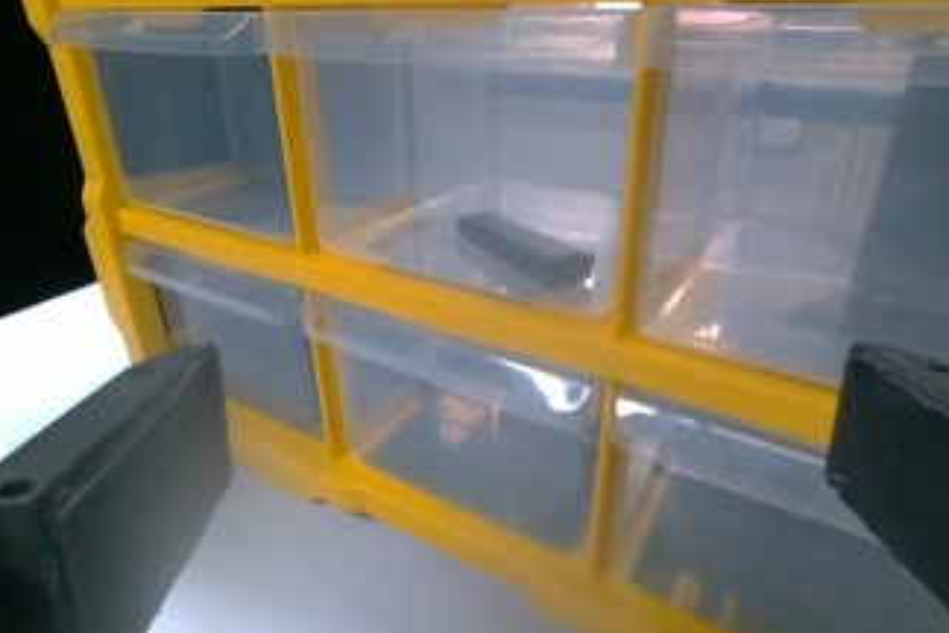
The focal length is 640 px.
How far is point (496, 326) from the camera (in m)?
0.193
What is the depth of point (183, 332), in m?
0.316
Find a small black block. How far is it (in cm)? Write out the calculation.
Position in the image: (525, 247)
Edge pixels: (457, 220), (586, 277)
Size in the image = sqrt((586 - 457)^2 + (277 - 220)^2) = 141 px
True size ≈ 4.3 cm
Depth = focal length * true size / size in the image = 640 * 4.3 / 141 = 19.5 cm
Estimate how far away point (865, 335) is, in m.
0.142
